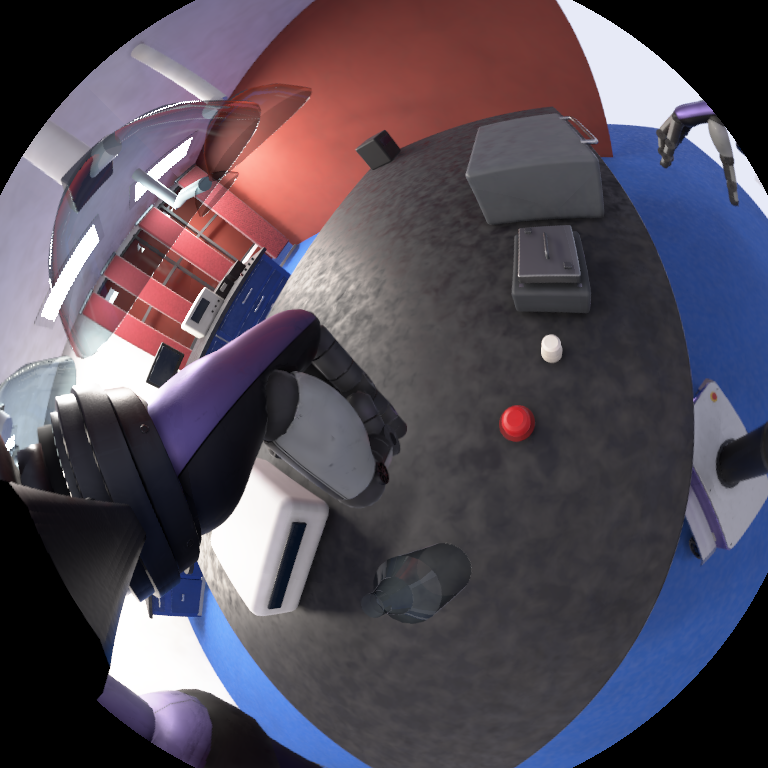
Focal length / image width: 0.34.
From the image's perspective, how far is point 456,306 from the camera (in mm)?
613

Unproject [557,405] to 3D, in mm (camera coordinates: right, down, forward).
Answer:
(311, 39, 389)

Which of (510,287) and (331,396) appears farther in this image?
(510,287)

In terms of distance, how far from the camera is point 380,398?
257mm

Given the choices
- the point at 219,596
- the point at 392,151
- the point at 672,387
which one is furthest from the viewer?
the point at 392,151

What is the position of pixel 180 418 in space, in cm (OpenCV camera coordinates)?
(-7.2, 1.2, 7.1)

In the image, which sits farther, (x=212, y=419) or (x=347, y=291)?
(x=347, y=291)

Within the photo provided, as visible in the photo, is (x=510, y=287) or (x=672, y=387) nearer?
(x=672, y=387)

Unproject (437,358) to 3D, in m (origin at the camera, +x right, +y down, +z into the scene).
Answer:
(0.124, -0.059, 0.585)

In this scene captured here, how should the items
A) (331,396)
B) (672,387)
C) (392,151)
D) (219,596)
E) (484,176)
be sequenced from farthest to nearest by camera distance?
(392,151) > (219,596) > (484,176) > (672,387) > (331,396)

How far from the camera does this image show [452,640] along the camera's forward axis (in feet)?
0.969

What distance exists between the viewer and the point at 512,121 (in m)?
0.545

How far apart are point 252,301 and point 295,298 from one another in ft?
7.040

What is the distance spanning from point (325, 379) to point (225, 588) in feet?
3.755

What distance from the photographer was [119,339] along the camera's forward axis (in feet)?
8.707

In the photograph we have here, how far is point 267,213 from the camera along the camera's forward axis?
4.284 m

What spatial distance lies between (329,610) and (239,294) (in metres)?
3.278

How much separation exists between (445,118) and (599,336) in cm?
344.6

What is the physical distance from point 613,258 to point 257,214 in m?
5.625

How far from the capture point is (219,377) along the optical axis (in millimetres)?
93

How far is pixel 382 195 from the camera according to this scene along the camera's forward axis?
1.263 m

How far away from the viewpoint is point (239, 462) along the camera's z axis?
0.087 metres

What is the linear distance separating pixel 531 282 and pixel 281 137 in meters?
4.573
